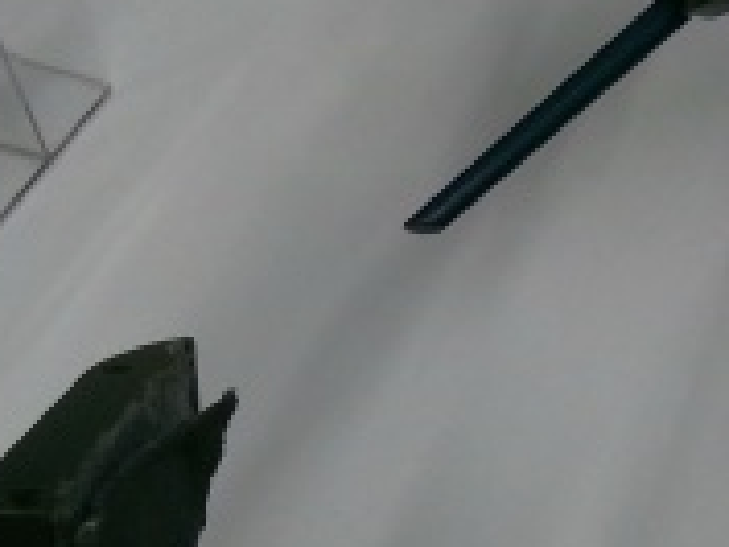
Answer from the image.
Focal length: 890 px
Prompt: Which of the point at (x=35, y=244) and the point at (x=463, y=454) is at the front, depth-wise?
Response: The point at (x=463, y=454).

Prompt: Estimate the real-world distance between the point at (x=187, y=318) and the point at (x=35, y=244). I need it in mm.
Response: 60 mm.

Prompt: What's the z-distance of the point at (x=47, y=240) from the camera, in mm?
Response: 293 mm.

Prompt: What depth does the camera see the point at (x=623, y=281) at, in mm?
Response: 276 mm.

